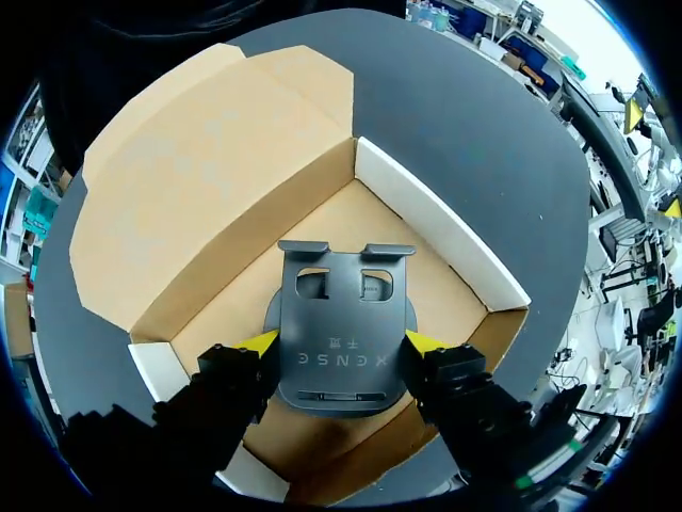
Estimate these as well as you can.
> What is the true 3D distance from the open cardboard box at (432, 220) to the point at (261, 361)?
Approximately 110 mm.
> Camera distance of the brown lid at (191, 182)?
Estimated at 98 mm.
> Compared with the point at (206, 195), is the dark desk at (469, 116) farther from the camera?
yes
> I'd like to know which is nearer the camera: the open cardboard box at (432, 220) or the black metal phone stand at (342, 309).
The black metal phone stand is the nearer one.
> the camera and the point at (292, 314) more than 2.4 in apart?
yes
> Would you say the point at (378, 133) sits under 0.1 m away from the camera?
no
